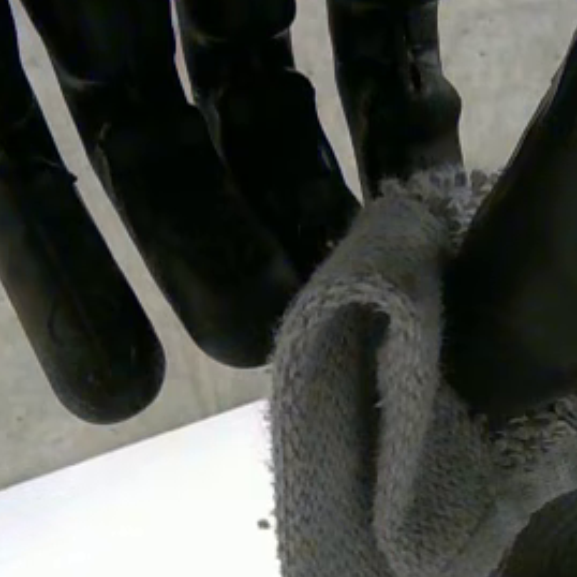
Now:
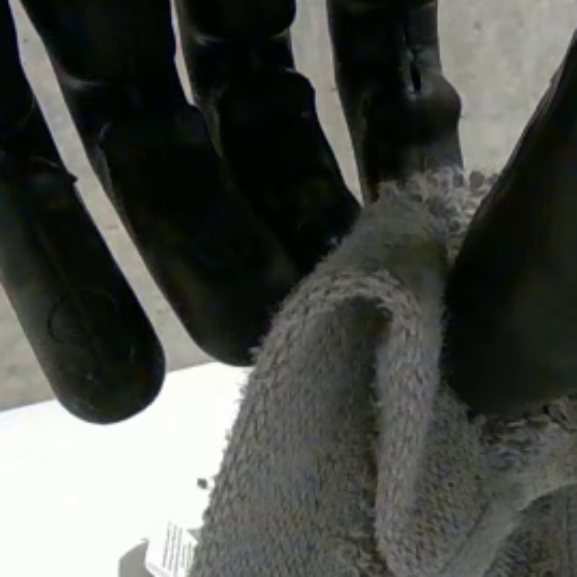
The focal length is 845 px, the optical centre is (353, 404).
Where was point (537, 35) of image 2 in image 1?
hidden
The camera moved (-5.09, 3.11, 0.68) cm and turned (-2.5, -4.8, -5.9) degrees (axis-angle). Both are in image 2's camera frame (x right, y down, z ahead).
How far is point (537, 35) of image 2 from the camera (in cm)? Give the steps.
Match in image 1: hidden, so can't triangulate
Estimated depth ≈ 75.7 cm
